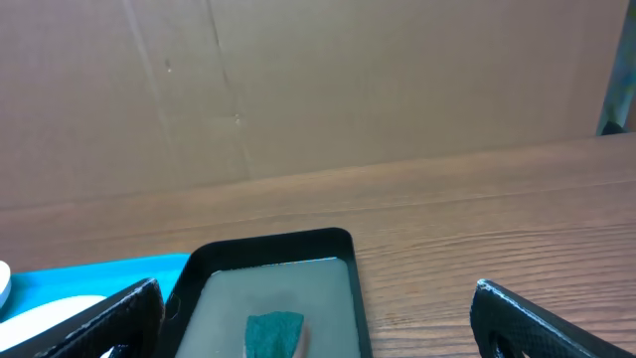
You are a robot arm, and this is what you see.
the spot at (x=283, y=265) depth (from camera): 38.9 cm
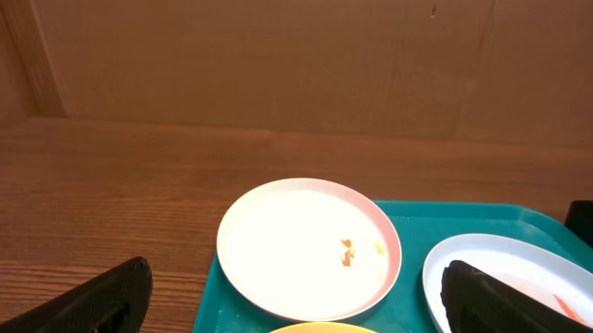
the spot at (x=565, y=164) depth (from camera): 55.2 cm
